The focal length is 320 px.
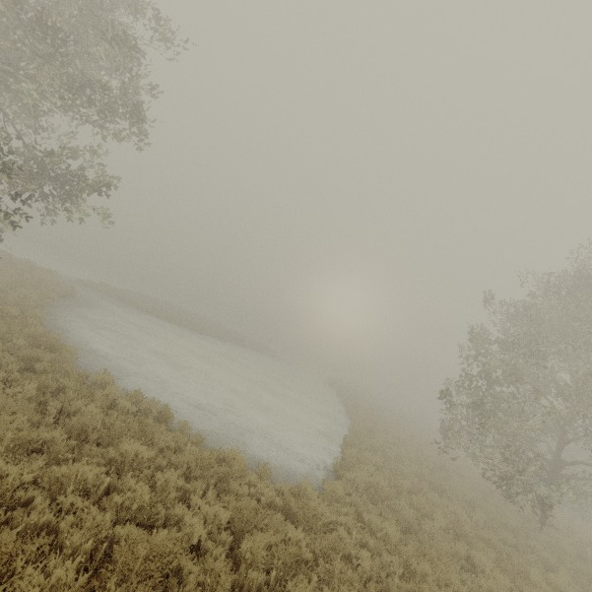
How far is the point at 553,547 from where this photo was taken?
12.2 meters

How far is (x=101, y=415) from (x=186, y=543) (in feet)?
12.8

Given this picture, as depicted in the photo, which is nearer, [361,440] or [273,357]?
[361,440]

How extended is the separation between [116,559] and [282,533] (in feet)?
10.6

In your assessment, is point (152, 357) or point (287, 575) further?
point (152, 357)

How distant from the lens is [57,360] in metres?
9.19

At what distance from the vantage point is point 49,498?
4841 millimetres

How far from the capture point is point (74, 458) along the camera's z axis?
619 cm

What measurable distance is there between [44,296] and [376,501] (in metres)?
19.8

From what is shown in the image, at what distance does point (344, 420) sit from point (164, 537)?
20.0 meters

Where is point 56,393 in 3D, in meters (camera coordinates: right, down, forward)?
(-6.16, 2.51, 8.19)

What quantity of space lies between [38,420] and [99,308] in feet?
62.9

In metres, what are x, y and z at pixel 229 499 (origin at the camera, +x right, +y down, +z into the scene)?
(-1.38, 4.21, 6.59)

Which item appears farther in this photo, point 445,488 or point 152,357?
point 152,357

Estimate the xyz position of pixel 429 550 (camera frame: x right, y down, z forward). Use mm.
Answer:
(3030, 5745, 7209)

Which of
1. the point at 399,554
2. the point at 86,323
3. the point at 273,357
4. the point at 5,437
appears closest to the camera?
the point at 5,437

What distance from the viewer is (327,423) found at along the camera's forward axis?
66.1ft

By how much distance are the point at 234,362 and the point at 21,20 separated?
76.8ft

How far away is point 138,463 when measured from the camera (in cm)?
634

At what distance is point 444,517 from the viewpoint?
36.1ft

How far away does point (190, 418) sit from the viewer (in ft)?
35.6

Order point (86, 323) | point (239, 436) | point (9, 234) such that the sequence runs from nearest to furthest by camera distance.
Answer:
point (239, 436) → point (86, 323) → point (9, 234)

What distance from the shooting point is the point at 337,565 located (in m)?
5.67
